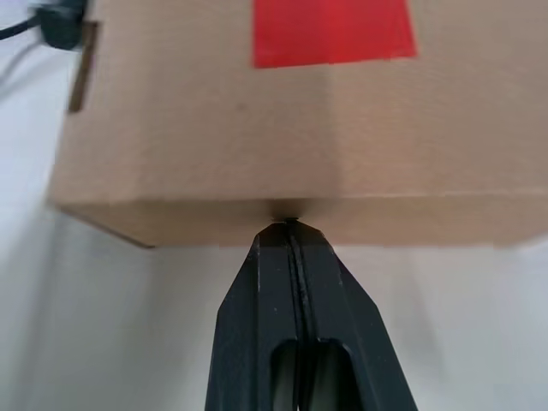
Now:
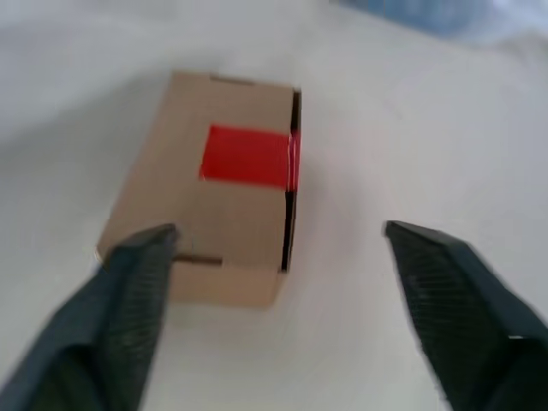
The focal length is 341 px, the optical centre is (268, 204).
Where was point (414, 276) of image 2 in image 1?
on the gripper
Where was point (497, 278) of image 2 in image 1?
on the gripper
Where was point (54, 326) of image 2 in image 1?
on the gripper
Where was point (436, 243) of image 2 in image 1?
on the gripper
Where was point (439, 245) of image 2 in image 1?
on the gripper
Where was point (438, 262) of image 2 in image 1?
on the gripper
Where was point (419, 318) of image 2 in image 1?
on the gripper
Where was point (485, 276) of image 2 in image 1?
on the gripper
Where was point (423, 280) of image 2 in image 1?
on the gripper
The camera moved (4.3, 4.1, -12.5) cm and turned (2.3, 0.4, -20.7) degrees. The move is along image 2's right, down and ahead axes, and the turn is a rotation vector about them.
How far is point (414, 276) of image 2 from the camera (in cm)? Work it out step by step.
In image 1: it moves with the camera, so can't triangulate
Estimated depth: about 8.5 cm
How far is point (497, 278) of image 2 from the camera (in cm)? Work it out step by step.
In image 1: it moves with the camera, so can't triangulate
Estimated depth: about 6.5 cm
